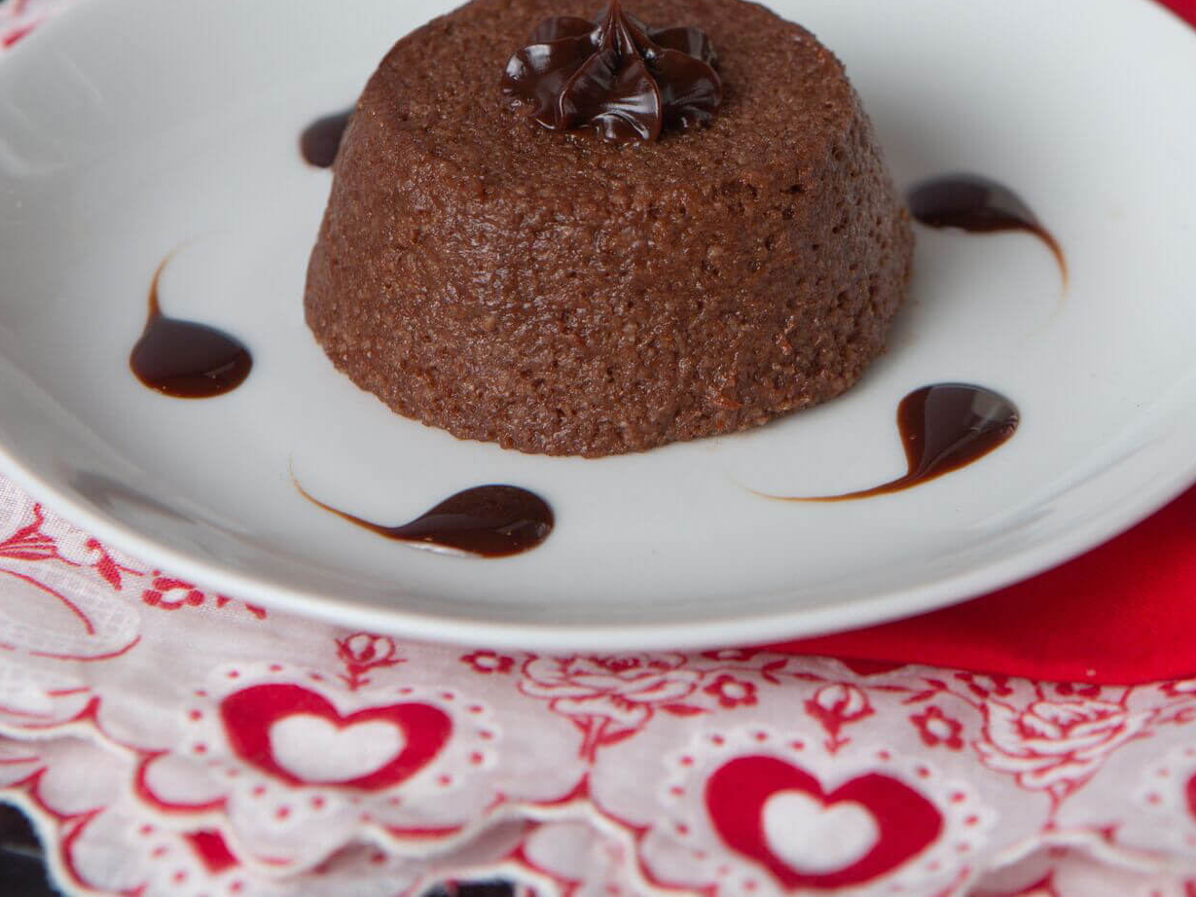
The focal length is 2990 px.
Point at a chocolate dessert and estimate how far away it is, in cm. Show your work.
Pixel: (604, 221)
Edges: (323, 233), (897, 202)
Span in the image = √((897 - 323)² + (233 - 202)²) = 575 px
Physical span ≈ 7.0 cm
Distance = focal length × physical span / span in the image = 2990 × 7.0 / 575 = 36.4 cm
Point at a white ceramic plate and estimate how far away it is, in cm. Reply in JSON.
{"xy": [684, 514], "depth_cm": 35.2}
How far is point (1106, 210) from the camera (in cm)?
39.3
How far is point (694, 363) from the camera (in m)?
0.362
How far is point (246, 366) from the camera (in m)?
0.374
